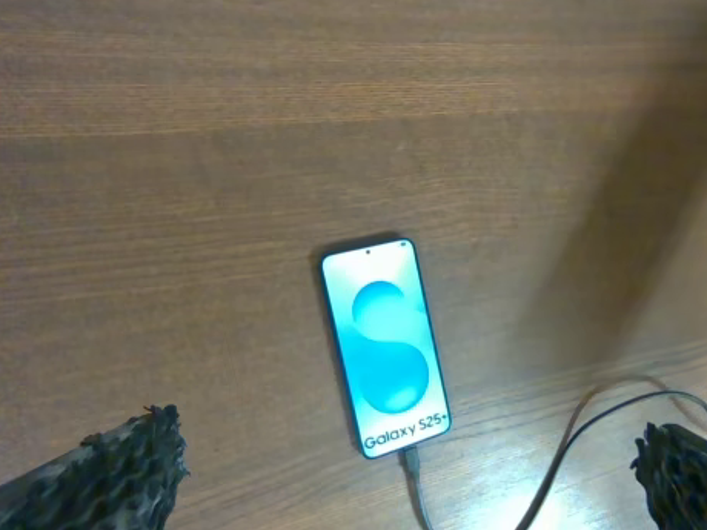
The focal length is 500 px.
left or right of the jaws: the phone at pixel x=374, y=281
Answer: left
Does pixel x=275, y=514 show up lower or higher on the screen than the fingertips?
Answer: lower
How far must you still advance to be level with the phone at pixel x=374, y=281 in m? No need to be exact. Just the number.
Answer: 0.26
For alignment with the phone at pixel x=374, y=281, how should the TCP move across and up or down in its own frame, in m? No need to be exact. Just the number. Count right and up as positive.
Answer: (-0.03, -0.10)
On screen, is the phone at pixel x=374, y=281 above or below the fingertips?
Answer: above
